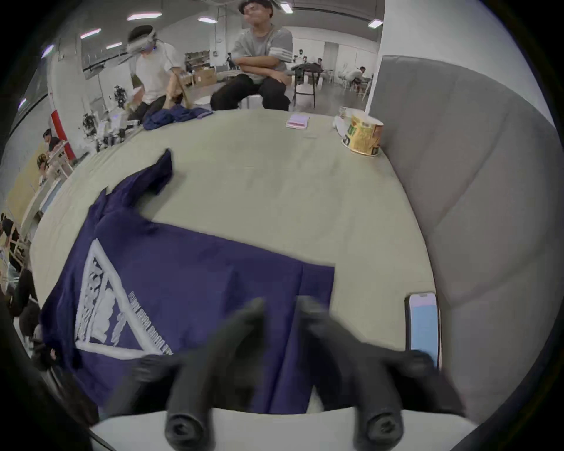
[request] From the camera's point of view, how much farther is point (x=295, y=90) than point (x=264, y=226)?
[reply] About 1.851 m
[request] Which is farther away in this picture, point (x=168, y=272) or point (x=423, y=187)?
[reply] Point (x=423, y=187)
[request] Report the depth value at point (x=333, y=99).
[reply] About 3.094 m
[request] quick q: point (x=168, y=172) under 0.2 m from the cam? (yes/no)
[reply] No
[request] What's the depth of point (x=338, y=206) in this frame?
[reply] About 0.312 m
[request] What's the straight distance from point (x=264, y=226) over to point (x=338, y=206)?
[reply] About 0.147 m
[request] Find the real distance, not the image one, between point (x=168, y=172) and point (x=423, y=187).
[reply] About 0.607 m
